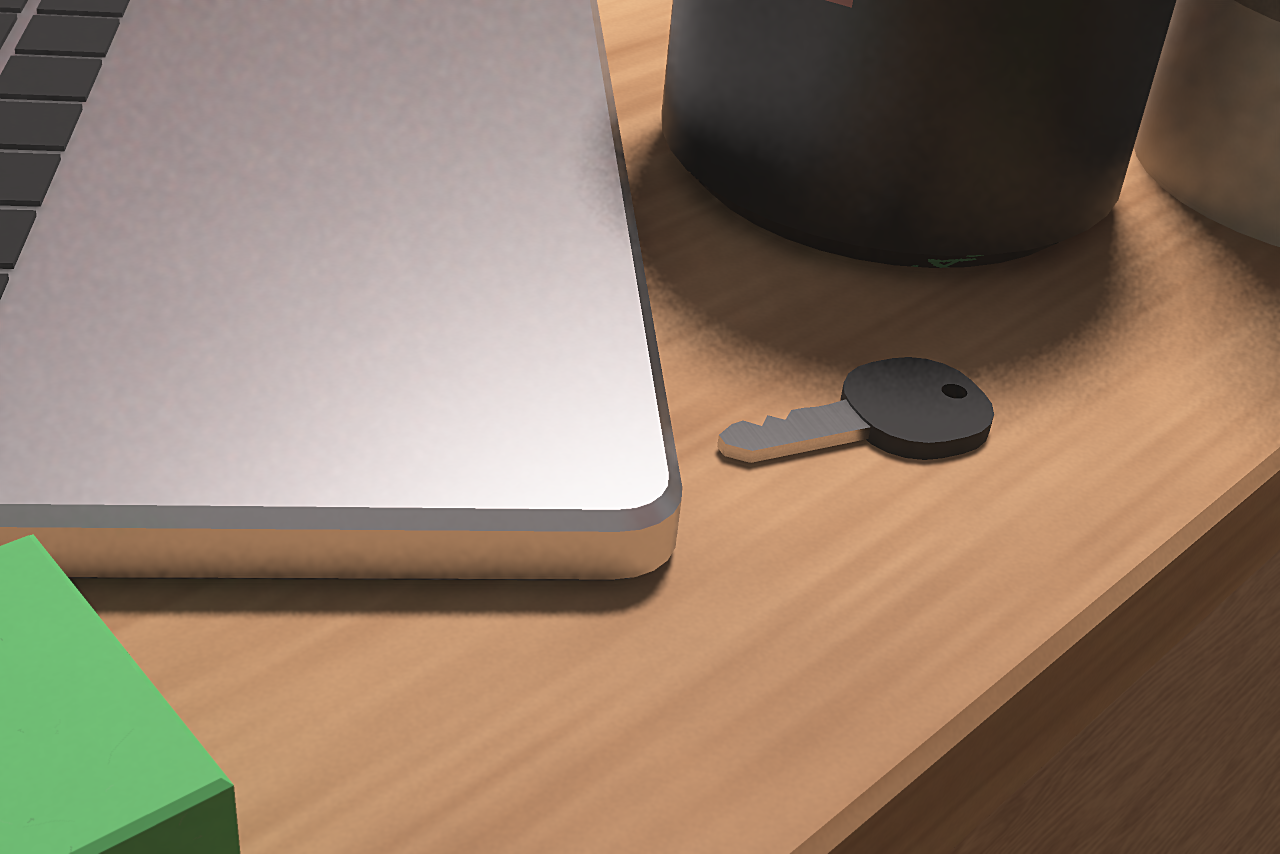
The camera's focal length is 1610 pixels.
Kindly provide the distance between the key at (878, 414) and the spot at pixel (482, 59).
A: 11.9cm
B: 24.2cm
C: 5.9cm
Answer: A
From this vantage point, how far off is the key at (878, 414)?
A: 48.2cm
B: 24.1cm
Answer: B
Would you say the spot at pixel (73, 820) is behind the spot at pixel (1217, 91), depth-wise, from the camera's view?
A: No
B: Yes
Answer: A
What depth would a depth sensor at the camera report for the spot at pixel (188, 374)?
A: 22.0cm
B: 34.8cm
C: 8.8cm
D: 13.9cm
Answer: A
Is the gap between the camera and the spot at pixel (773, 651) smaller than 10cm?
A: Yes
B: No
Answer: B
The spot at pixel (1222, 63) — depth?
A: 29.8cm
B: 58.5cm
Answer: A
Is the spot at pixel (482, 59) more remote from the camera than the spot at pixel (91, 205)?
A: Yes
B: No
Answer: A
